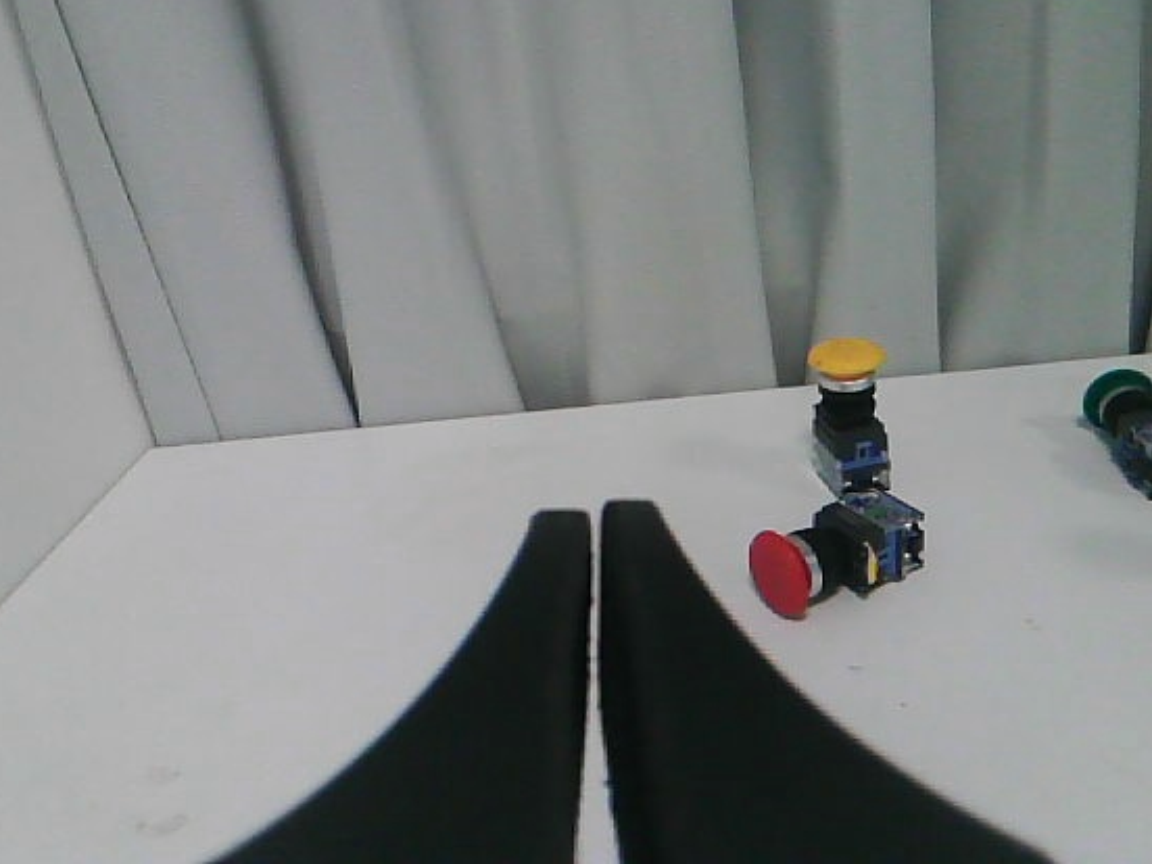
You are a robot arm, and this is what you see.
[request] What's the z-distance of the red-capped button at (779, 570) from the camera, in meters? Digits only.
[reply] 0.447
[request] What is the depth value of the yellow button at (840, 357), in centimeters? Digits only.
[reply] 52.4
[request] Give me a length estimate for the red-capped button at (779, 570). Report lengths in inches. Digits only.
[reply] 1.5
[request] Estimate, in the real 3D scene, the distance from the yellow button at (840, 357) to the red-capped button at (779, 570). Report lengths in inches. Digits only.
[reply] 5.0
